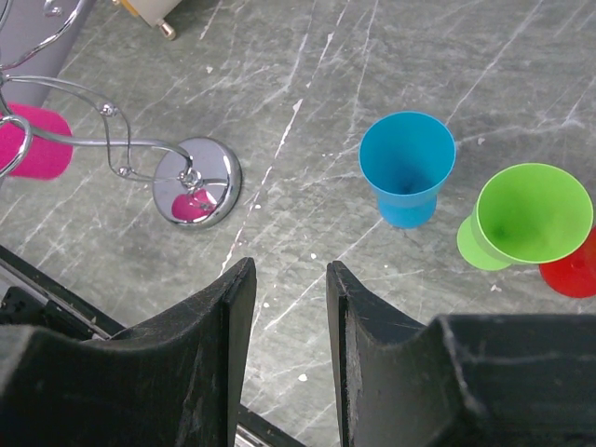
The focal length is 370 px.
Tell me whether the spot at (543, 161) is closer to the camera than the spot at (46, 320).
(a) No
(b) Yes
(b) Yes

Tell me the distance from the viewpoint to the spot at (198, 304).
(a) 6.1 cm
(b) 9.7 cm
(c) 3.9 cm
(b) 9.7 cm

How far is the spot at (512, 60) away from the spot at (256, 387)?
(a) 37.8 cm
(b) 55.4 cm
(b) 55.4 cm

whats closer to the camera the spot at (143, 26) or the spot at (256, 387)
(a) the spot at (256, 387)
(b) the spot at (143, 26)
(a) the spot at (256, 387)

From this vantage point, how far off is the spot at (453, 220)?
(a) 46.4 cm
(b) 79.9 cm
(a) 46.4 cm

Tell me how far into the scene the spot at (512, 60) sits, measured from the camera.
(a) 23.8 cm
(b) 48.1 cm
(b) 48.1 cm

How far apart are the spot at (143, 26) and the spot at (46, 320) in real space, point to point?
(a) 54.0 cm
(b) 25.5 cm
(a) 54.0 cm

